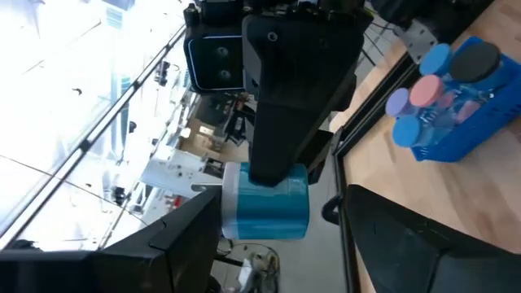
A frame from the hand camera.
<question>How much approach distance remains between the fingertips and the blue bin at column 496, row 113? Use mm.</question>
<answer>approximately 212 mm</answer>
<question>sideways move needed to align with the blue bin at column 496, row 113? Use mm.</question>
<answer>269 mm right</answer>
